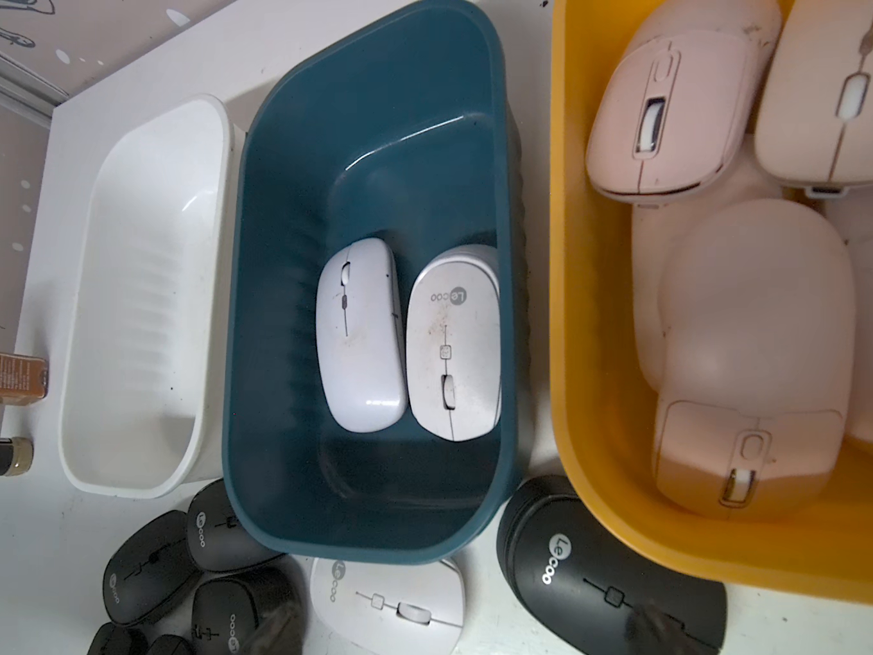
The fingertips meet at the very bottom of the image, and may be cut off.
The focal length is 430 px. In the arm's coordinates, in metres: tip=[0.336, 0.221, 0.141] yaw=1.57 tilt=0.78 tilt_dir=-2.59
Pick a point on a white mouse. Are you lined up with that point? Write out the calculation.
White mouse: at (388, 609)
Spot straight below the gripper: (575, 552)
Error right in the picture ≈ -0.096 m
Error up in the picture ≈ -0.035 m
Picture right, in the arm's axes = (cos(yaw), sin(yaw)) = (cos(1.57), sin(1.57)) = (0.001, 1.000)
Picture up, in the arm's axes = (-sin(yaw), cos(yaw)) = (-1.000, 0.001)
Move = error right · picture right + error up · picture up = -0.096 · (0.001, 1.000) + (-0.035) · (-1.000, 0.001) = (0.035, -0.096) m
Goal = tip + move = (0.336, 0.221) + (0.035, -0.096) = (0.371, 0.125) m
Distance to move = √(0.035² + (-0.096)²) = 0.102 m
Lined up (within 0.02 m)? 0.102 ≥ 0.02, so no
